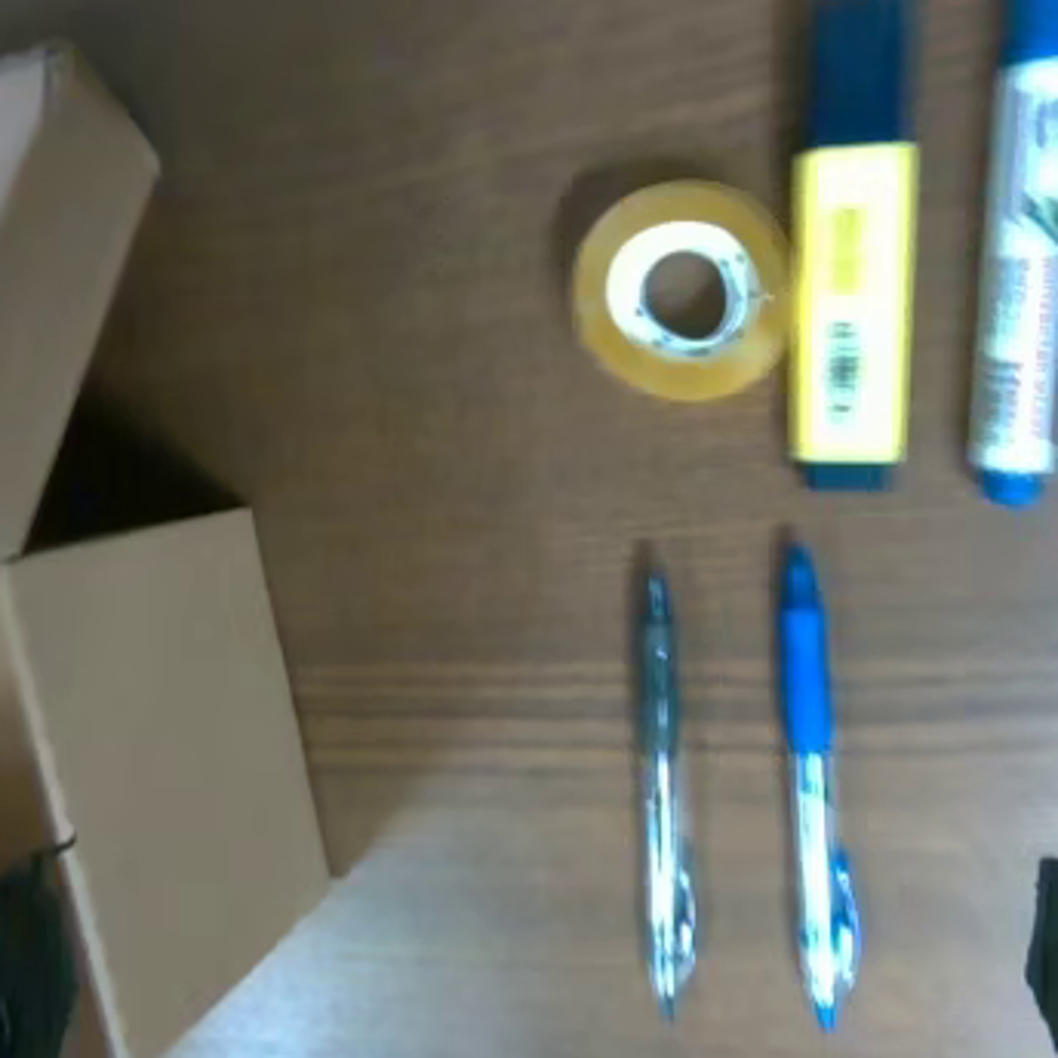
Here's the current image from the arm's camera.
### How wide does the tape roll measure? Answer in inches. No need to be exact. Number only.
2

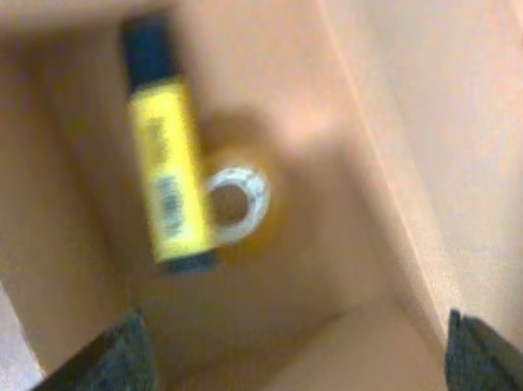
### How wide does the yellow highlighter measure? Answer in inches. No need to be exact. Number only.
1

